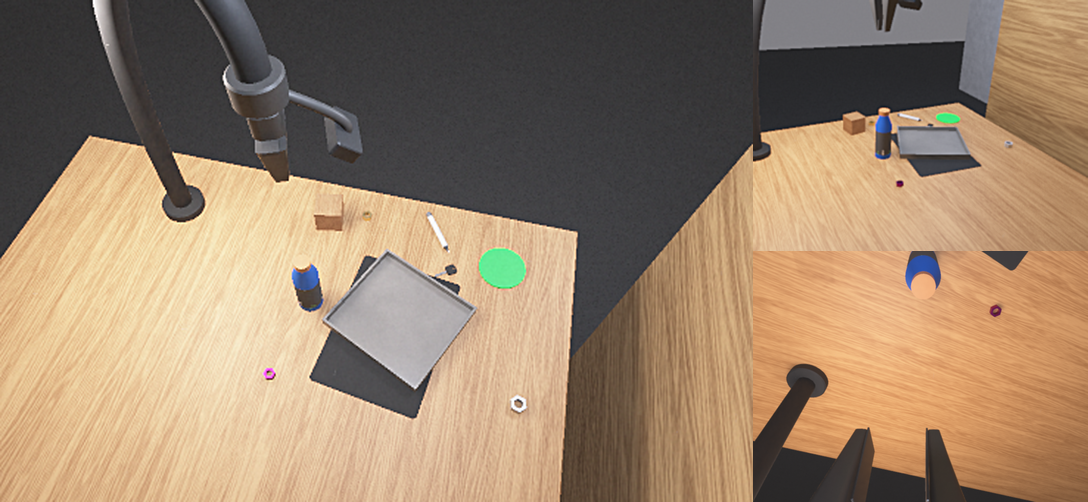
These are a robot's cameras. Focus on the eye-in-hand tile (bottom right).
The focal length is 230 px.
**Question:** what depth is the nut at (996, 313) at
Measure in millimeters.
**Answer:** The nut at (996, 313) sits about 447 millimeters away.

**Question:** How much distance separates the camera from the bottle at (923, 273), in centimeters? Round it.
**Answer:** It's roughly 27 centimeters from the lens.

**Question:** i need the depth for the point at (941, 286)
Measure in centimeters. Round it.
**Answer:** It's 42 centimeters away.

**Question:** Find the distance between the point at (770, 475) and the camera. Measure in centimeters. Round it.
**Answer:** That's 212 centimeters.

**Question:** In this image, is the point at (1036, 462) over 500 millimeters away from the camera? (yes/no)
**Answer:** Yes.

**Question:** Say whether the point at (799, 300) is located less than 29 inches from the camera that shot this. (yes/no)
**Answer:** Yes.

